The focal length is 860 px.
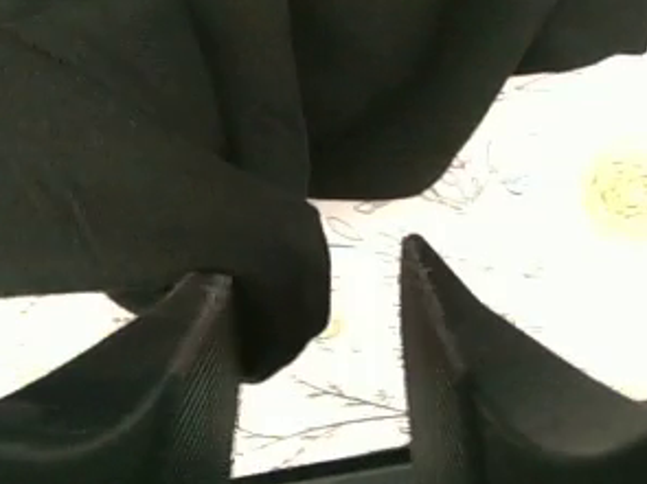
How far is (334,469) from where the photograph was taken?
27.6 centimetres

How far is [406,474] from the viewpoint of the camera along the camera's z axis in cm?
27.5

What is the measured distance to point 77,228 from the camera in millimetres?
229

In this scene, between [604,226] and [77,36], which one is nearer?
[77,36]

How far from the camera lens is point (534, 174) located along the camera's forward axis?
0.769ft

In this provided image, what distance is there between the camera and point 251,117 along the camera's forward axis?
0.22 meters

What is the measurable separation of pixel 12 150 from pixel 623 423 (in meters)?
0.19

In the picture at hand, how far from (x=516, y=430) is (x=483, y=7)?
6.16 inches

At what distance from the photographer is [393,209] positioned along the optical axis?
0.24 meters

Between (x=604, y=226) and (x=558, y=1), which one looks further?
(x=604, y=226)

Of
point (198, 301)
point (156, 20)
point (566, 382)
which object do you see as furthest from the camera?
point (156, 20)

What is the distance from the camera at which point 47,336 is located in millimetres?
267

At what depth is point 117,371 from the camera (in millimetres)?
91

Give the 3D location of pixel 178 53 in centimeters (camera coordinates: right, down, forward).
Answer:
(-3.6, -4.6, 20.9)

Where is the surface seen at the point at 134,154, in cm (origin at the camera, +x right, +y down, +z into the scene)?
(-4.8, -2.2, 21.7)

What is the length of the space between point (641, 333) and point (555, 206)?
0.05m

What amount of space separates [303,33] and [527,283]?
95mm

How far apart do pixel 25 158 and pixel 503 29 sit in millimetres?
127

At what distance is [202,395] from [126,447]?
3.4 centimetres

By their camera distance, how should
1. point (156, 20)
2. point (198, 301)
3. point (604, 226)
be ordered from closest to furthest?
point (198, 301)
point (156, 20)
point (604, 226)

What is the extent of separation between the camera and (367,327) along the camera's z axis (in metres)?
0.26

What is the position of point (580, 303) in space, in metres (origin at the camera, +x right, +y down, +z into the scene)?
(0.073, 0.017, 0.248)

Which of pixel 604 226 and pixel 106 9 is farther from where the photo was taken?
pixel 604 226
